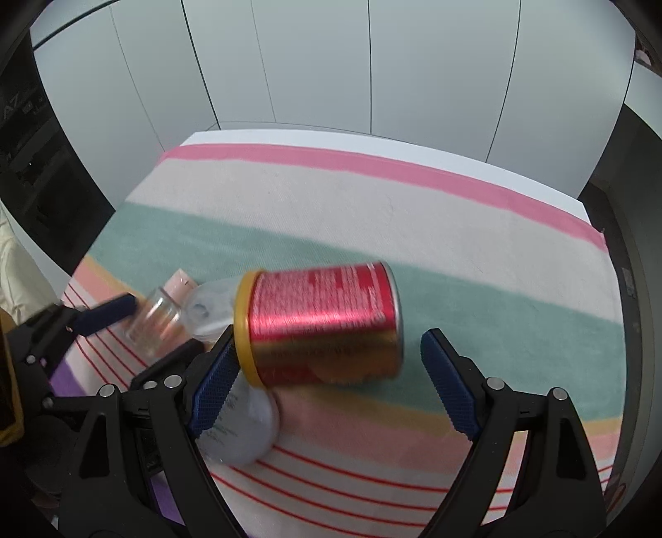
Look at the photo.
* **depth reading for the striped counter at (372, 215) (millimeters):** 184
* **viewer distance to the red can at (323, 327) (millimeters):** 87
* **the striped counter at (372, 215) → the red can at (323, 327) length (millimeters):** 117
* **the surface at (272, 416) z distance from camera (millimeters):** 104
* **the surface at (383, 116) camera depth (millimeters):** 839
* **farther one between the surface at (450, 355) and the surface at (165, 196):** surface at (165, 196)
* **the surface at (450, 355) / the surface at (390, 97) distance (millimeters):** 931
